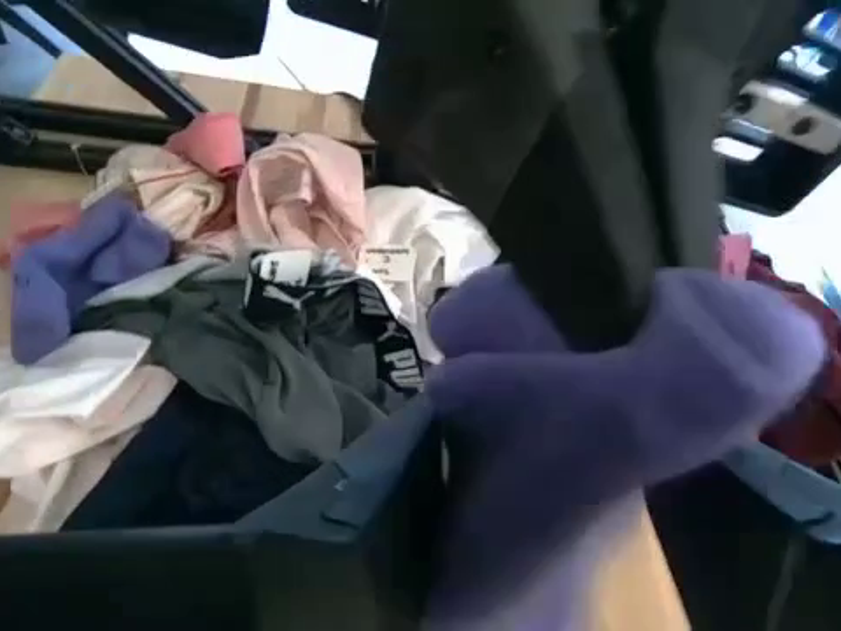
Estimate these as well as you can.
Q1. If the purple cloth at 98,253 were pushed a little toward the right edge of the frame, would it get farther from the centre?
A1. no

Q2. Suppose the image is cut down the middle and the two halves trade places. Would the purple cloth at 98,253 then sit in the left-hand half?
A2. no

